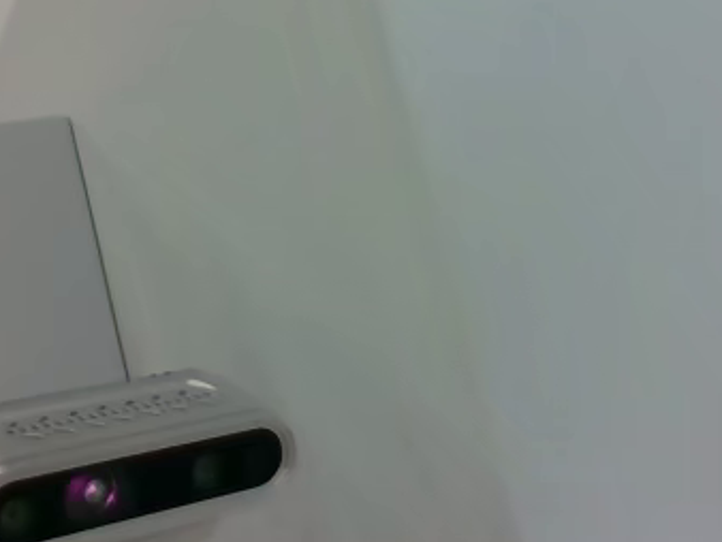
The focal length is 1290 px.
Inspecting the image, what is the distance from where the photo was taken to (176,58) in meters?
1.265

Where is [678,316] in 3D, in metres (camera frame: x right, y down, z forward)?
(0.166, 0.024, 0.672)

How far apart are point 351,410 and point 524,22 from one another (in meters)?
0.387

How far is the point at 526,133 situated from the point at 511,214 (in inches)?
2.11

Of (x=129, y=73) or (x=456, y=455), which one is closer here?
(x=456, y=455)

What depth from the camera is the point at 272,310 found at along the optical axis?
3.693ft

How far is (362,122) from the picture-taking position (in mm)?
934

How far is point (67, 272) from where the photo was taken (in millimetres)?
1483

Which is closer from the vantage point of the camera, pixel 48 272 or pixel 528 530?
pixel 528 530

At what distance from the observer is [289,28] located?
1.019 metres

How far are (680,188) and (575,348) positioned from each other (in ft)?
0.461

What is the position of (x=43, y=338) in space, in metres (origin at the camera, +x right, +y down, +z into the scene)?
(-0.350, 0.074, 1.453)

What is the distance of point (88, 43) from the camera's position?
152.0cm

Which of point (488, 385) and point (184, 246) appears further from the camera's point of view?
point (184, 246)

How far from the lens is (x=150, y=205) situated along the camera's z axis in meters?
1.389

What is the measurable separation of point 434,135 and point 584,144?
0.510 feet

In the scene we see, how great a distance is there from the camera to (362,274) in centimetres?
96.7

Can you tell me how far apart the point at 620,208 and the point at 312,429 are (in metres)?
0.463

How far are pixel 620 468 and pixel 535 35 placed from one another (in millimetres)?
249

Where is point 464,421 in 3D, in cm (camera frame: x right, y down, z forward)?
(6.9, 10.1, 86.4)

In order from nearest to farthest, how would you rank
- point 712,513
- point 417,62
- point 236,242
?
point 712,513, point 417,62, point 236,242

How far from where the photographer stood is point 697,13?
2.014 feet

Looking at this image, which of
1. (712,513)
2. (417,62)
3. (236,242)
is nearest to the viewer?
(712,513)
